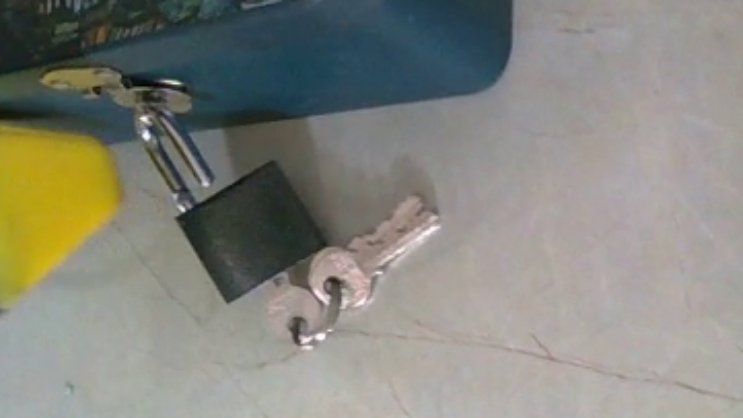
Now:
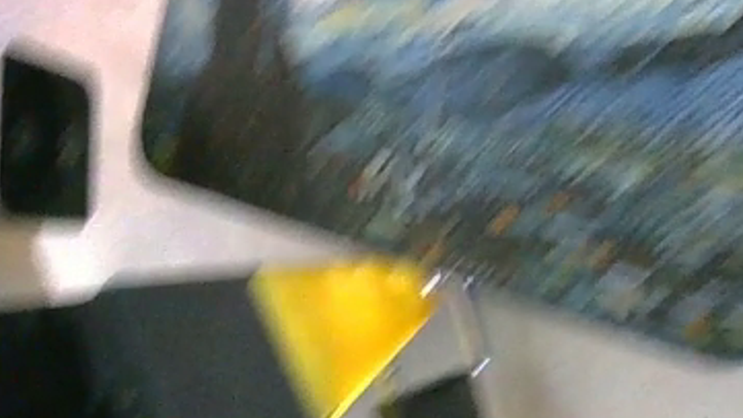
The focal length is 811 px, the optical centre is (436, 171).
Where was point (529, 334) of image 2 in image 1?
hidden
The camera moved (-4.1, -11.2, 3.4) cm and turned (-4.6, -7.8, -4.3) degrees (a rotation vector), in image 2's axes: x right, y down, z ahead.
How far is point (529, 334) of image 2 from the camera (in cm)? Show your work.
Same point in image 1: hidden, so can't triangulate
Depth by eye ≈ 22.1 cm
